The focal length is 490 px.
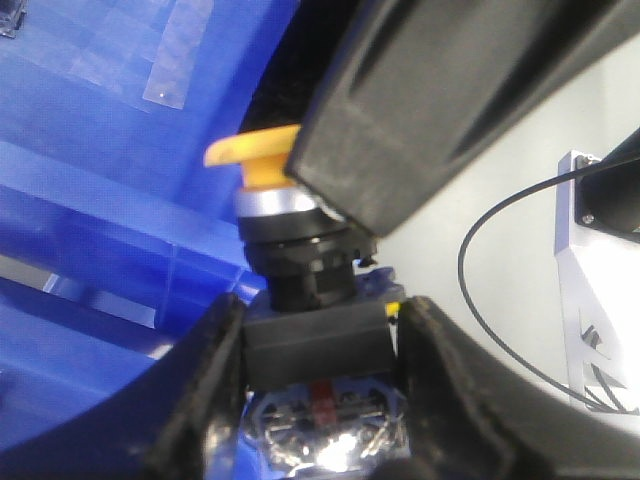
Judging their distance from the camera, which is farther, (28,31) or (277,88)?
(28,31)

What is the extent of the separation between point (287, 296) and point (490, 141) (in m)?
0.049

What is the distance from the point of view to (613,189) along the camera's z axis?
17.00 inches

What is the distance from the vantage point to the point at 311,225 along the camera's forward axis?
9.6 centimetres

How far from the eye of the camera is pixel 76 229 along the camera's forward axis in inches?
7.53

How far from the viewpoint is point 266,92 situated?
0.136 m

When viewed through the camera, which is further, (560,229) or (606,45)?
(560,229)

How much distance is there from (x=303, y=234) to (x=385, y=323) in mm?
26

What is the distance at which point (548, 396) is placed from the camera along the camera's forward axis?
0.240ft

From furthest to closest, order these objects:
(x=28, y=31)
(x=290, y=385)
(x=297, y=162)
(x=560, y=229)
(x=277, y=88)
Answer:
(x=560, y=229) → (x=28, y=31) → (x=277, y=88) → (x=290, y=385) → (x=297, y=162)

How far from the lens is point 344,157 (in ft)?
0.264

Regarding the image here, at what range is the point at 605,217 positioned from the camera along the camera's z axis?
0.448m

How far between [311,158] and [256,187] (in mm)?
22

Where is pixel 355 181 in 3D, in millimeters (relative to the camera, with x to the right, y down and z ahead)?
(6, -6, 82)

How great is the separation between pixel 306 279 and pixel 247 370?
0.075ft

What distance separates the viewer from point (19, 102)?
1.138ft

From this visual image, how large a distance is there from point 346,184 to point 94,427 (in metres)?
0.050

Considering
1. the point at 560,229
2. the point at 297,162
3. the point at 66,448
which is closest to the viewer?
the point at 66,448

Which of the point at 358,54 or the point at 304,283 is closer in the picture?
the point at 358,54

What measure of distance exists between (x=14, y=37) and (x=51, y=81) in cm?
4.5

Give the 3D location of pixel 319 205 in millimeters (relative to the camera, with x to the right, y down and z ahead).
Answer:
(0, -2, 95)

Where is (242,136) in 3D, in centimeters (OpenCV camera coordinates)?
(-1.6, -1.7, 10.0)

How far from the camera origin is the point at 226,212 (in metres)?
0.363
